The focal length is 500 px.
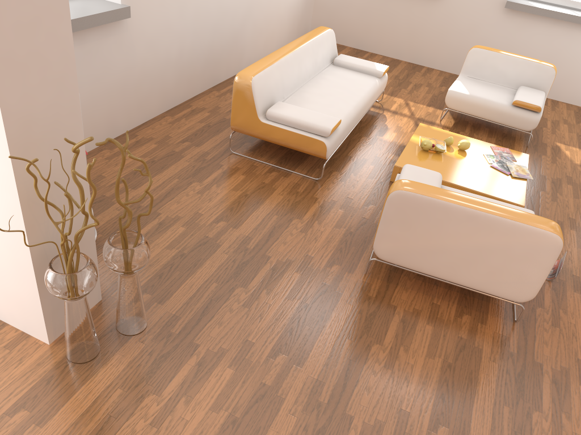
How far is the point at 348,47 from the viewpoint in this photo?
7.08 m

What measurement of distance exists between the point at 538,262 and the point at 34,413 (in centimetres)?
245

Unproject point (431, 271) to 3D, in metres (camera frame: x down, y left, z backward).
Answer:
(0.31, -0.80, -2.84)

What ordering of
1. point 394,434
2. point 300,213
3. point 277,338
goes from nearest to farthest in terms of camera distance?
point 394,434, point 277,338, point 300,213

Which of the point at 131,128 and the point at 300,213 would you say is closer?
the point at 300,213

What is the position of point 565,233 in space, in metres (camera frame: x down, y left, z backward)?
(0.12, -2.06, -3.76)

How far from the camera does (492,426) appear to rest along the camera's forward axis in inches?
90.3

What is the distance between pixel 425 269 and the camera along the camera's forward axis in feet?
9.35

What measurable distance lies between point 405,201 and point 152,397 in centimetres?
157

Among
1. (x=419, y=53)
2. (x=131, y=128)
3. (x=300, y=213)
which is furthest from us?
(x=419, y=53)

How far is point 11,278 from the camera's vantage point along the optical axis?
219 cm

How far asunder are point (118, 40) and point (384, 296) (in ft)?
8.68

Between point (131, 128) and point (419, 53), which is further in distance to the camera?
point (419, 53)

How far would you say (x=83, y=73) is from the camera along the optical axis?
3488mm

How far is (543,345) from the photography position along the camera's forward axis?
9.07ft

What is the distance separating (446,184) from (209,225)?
1.86 meters

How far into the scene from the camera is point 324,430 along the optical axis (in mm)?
2166

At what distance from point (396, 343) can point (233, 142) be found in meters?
2.31

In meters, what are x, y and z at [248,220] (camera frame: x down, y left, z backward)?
(0.02, 0.28, -3.35)

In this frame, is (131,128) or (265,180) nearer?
(265,180)

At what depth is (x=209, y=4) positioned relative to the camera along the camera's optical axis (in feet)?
15.2

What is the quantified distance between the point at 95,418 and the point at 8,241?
2.65ft

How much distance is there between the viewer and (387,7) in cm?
665
